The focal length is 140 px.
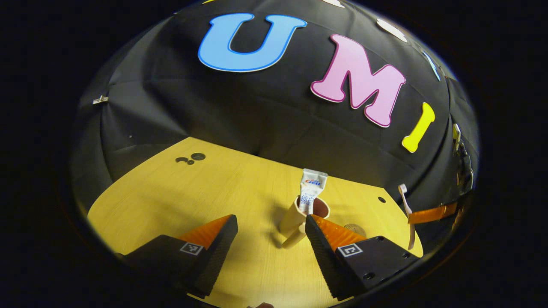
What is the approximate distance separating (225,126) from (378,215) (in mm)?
722

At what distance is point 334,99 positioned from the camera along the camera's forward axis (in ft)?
1.218

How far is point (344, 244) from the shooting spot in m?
0.074

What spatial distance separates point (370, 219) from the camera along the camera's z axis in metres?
0.354

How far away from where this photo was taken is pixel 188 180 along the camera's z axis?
0.318m

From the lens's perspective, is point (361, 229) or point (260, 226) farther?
point (361, 229)

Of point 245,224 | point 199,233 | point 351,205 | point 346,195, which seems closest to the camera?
point 199,233

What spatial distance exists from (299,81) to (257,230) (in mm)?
463

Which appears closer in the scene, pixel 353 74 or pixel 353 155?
pixel 353 74

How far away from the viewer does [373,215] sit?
0.375 meters

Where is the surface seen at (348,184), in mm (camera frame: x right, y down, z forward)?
(341, 137, 546)

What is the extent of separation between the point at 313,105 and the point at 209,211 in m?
0.444

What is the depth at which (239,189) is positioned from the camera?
0.357m

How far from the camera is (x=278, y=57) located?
30.2cm

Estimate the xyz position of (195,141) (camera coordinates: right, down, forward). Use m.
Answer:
(-0.331, -0.078, 0.517)

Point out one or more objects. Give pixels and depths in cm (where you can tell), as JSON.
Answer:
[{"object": "beige cup", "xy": [295, 217], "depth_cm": 22.0}, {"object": "white toothpaste tube", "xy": [311, 190], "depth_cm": 24.3}, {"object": "toothbrush", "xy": [406, 209]}]

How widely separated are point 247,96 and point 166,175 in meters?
0.369

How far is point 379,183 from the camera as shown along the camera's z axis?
1.895 ft
